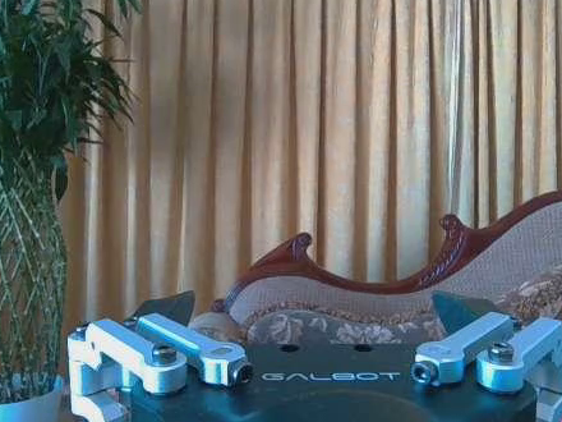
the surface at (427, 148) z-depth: 236.9 cm
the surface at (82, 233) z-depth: 249.0 cm
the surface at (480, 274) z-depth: 184.7 cm
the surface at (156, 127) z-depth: 245.9 cm
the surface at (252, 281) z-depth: 189.2 cm
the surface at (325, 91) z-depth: 241.4 cm
